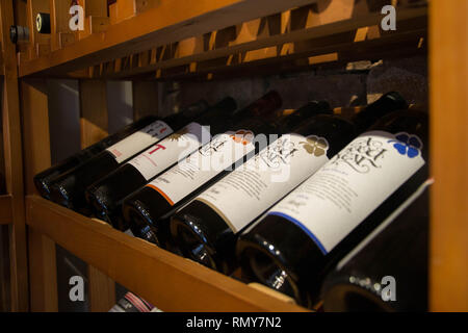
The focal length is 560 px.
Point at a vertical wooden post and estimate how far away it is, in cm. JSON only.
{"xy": [31, 169], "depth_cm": 103.7}
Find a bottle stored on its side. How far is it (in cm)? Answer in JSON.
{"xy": [199, 175], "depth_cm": 63.9}
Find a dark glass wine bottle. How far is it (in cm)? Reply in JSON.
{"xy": [258, 189], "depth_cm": 55.7}
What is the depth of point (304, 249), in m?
0.48
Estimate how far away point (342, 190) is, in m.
0.49
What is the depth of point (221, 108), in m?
0.87
